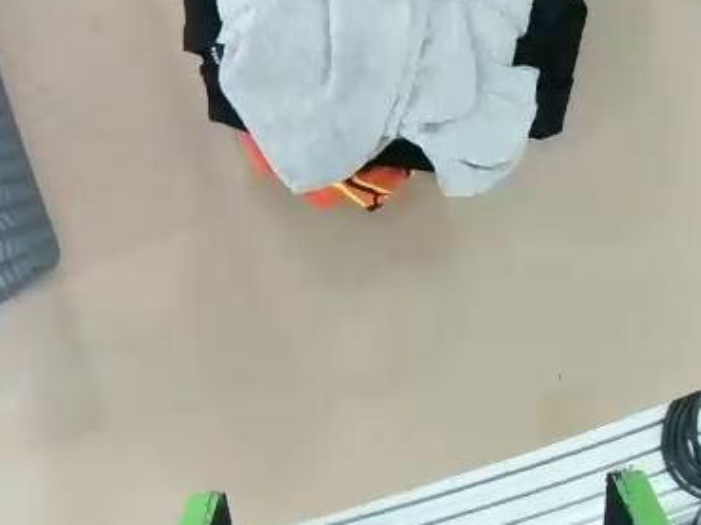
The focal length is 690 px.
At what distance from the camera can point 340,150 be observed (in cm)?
36.2

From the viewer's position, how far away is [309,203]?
0.466 meters

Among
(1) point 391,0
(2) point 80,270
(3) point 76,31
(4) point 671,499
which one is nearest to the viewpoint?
(1) point 391,0

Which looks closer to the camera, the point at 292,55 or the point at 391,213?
the point at 292,55

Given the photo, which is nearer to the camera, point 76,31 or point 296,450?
point 76,31

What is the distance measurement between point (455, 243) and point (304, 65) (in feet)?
0.627

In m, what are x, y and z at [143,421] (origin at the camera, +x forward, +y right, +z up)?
(0.512, -0.164, -0.123)

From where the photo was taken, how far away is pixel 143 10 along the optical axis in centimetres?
44.4

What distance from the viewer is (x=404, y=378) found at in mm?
489

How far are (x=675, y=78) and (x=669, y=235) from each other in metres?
0.113

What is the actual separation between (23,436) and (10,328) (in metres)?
0.096

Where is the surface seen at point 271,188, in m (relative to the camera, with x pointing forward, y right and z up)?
(0.466, -0.054, 0.051)

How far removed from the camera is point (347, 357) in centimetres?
48.8

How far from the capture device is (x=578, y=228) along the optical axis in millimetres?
457

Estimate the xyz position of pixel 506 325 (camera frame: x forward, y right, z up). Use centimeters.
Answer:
(47.6, 11.0, -4.4)

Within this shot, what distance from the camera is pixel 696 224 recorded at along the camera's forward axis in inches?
17.69

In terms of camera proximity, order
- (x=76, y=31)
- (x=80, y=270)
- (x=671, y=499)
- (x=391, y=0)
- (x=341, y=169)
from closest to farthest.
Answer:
1. (x=391, y=0)
2. (x=341, y=169)
3. (x=76, y=31)
4. (x=80, y=270)
5. (x=671, y=499)

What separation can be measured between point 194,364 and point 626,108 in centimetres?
36.0

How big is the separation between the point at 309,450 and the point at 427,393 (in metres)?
0.100

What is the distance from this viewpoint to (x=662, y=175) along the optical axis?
444 mm

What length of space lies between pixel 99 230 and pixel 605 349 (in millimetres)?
381

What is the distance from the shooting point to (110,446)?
0.519m

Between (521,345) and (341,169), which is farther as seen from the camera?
(521,345)
